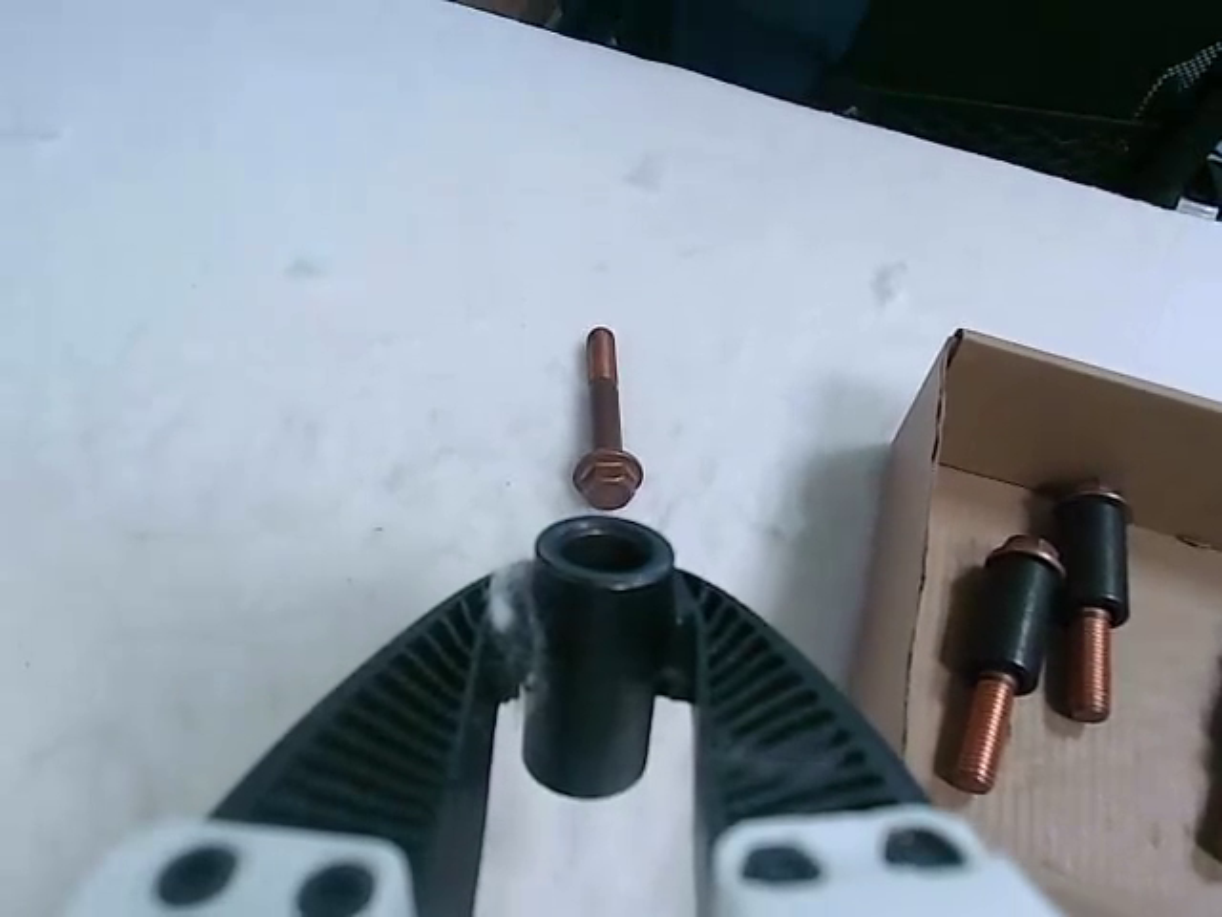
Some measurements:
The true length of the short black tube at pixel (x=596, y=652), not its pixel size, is 4.1cm.
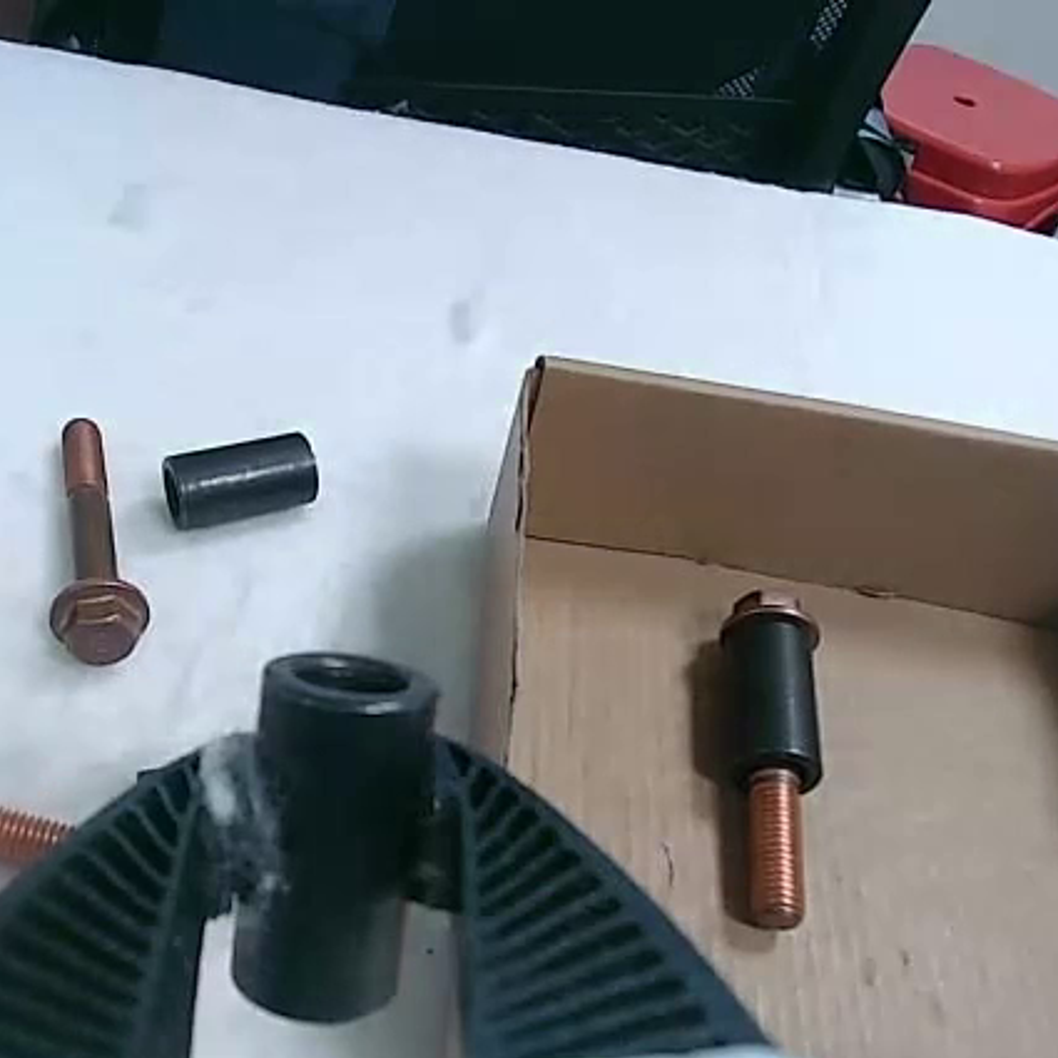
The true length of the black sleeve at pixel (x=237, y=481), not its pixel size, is 3.7cm.
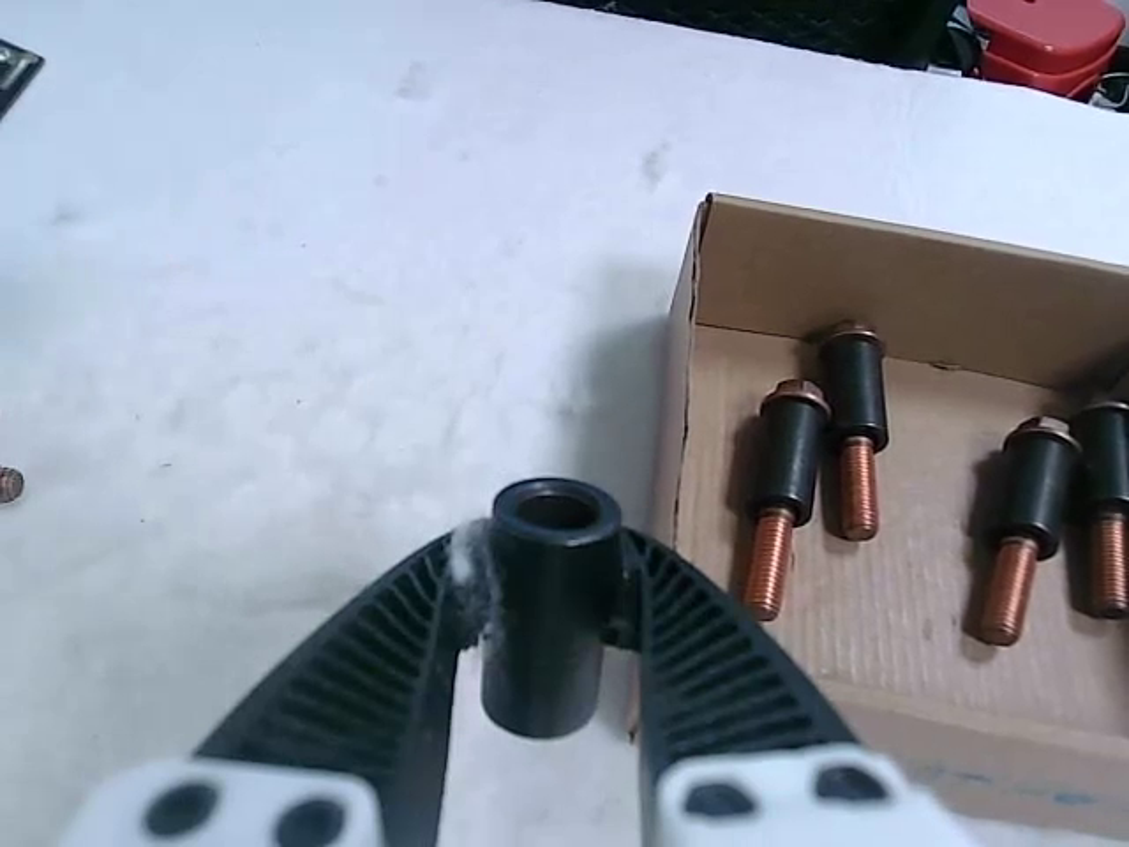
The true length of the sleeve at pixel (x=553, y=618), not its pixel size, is 4.1cm.
